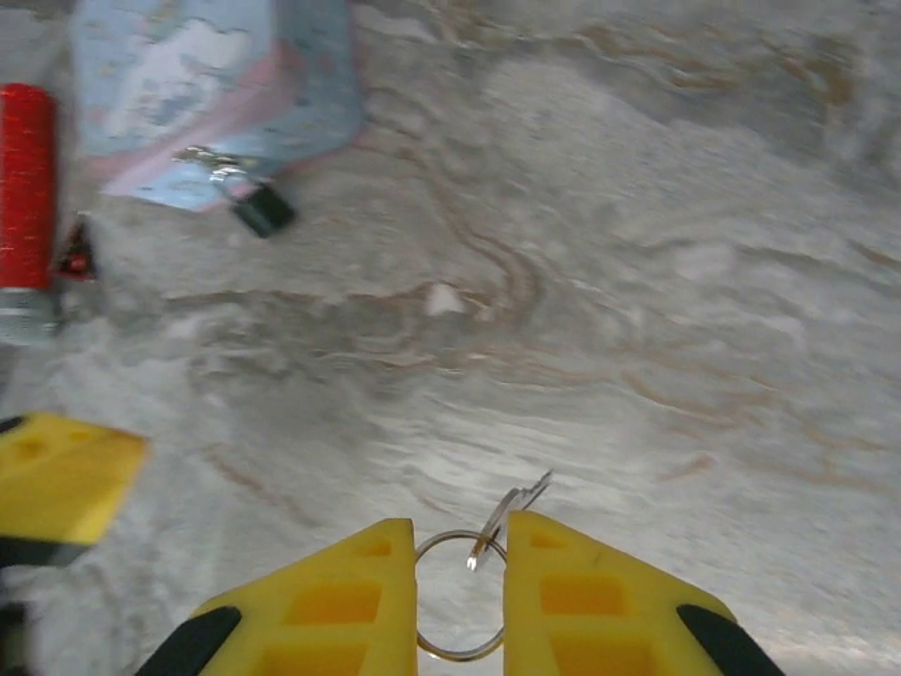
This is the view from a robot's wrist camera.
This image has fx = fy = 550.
The length of the padlock at column 263, row 211 is what (cm)? Number only. Answer: 5.0
i need the depth for the padlock at column 263, row 211
Give it in cm. Number only. Answer: 34.9
